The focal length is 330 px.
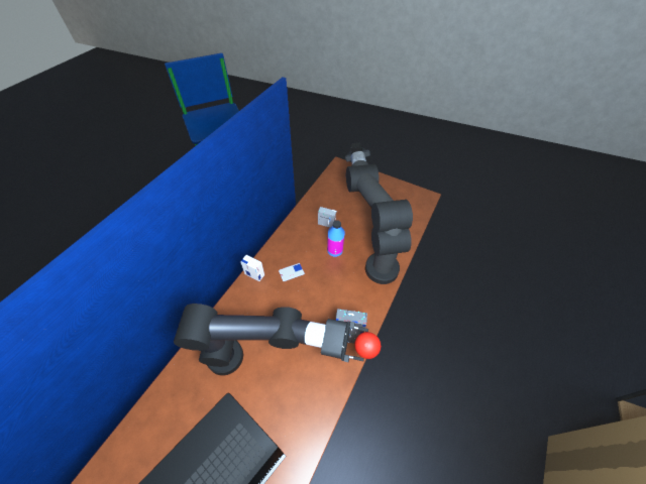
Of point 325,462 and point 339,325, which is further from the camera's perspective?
point 325,462

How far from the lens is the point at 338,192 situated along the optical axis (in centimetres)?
151.8

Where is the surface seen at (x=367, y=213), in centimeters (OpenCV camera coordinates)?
(19.8, -12.7, 144.2)

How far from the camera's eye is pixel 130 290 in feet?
3.787

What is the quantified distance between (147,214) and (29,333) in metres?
0.449

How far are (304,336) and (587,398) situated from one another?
74.67 inches

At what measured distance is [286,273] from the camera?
1.250m

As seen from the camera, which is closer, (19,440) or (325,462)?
(19,440)

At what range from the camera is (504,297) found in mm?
2202

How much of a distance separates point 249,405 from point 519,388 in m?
1.639

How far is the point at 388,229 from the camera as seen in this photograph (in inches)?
41.22

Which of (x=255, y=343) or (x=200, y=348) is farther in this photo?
(x=255, y=343)

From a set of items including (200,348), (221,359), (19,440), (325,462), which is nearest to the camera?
(200,348)

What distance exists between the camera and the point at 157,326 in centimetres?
137.0

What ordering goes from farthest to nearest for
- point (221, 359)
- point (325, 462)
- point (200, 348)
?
point (325, 462) → point (221, 359) → point (200, 348)

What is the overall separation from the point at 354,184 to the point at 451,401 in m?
1.387

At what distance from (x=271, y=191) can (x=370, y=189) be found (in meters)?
0.787

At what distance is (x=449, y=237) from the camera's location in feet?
8.218

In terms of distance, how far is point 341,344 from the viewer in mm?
887

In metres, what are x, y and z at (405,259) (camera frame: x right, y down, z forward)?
(0.327, 0.070, 1.297)

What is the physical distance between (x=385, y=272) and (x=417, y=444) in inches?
42.59

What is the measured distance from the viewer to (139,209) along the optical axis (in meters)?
1.050

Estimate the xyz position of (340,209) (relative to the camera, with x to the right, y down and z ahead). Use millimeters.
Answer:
(79, -146, 1454)
